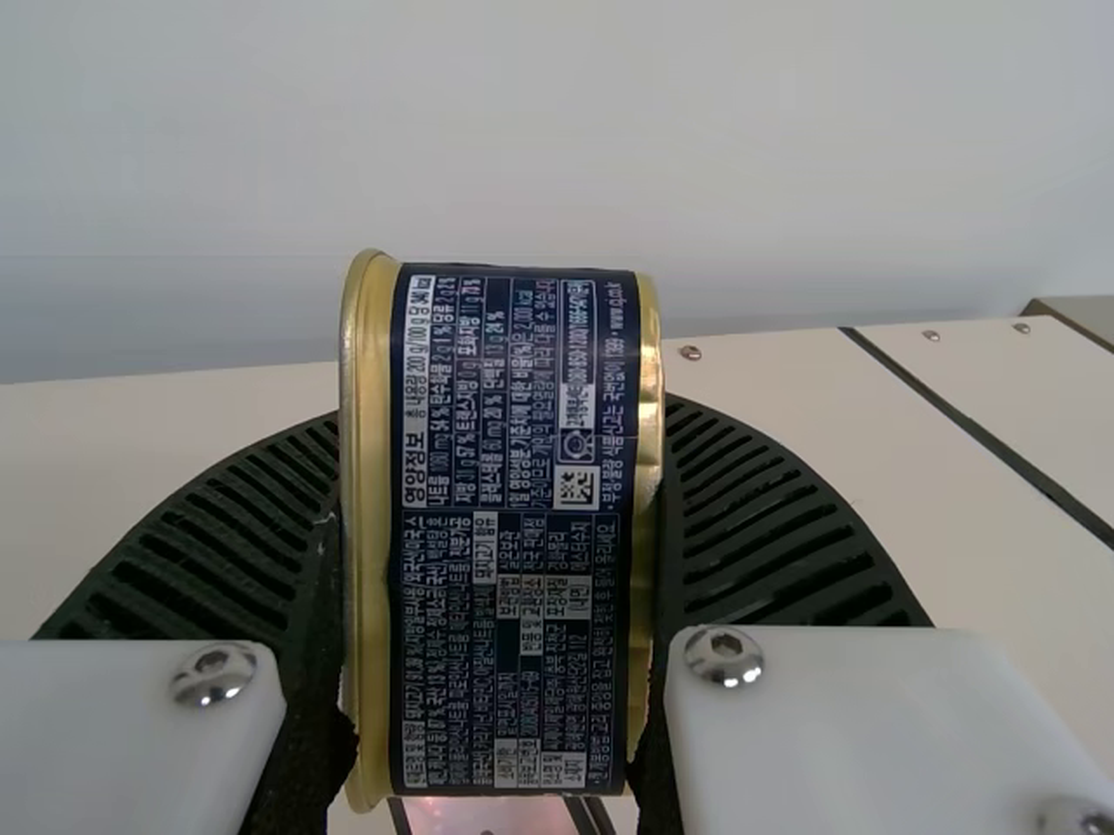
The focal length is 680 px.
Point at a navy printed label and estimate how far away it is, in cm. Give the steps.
Location: (512, 360)
Edge pixels: (509, 791), (516, 269)
Apparent size = sqrt((516 - 509)^2 + (791 - 269)^2) = 522 px
Physical size: about 8.1 cm
Distance = focal length * physical size / apparent size = 680 * 8.1 / 522 = 10.6 cm
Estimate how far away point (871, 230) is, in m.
0.529
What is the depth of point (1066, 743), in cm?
5.9
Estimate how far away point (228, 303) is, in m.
0.355
